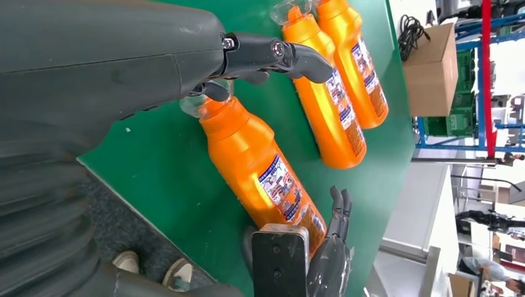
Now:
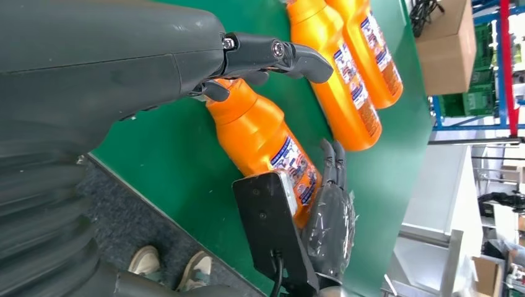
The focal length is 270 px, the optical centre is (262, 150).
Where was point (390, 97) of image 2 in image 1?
[376, 118]
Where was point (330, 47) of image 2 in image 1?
hidden
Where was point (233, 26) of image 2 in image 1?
hidden
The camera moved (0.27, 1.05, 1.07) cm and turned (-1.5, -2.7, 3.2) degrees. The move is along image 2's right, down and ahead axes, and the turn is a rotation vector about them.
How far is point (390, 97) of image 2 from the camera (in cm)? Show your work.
Match in image 1: (376, 118)
Lens distortion: small
Corrected for the turn = (376, 118) rotated by (1.5, 2.7, -3.2) degrees = (390, 103)
Disparity in y = 103 - 97 = 6 px, too small to triangulate
Estimated depth ~ 46.6 cm
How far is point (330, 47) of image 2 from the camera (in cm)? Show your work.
Match in image 1: hidden, so can't triangulate
Estimated depth ~ 34.2 cm
